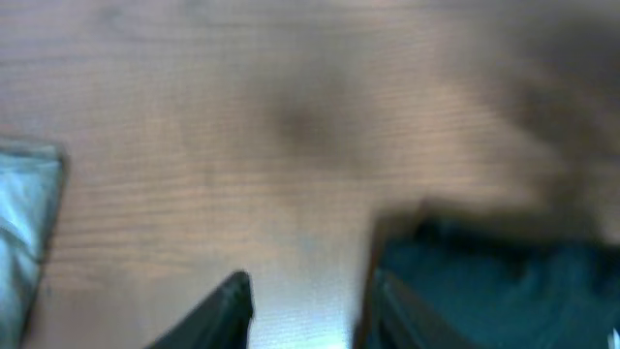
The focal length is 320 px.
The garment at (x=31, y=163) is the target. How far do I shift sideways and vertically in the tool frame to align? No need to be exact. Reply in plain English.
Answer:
Move the gripper 23 cm left and 3 cm down.
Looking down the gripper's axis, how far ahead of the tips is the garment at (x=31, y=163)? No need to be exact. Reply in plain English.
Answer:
Close to 17 cm.
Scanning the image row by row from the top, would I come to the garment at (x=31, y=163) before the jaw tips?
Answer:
Yes.
